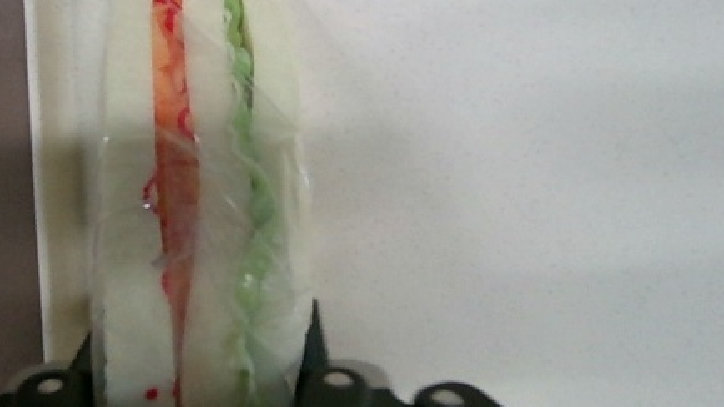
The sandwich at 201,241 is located 4 centimeters from the end effector's fingertips.
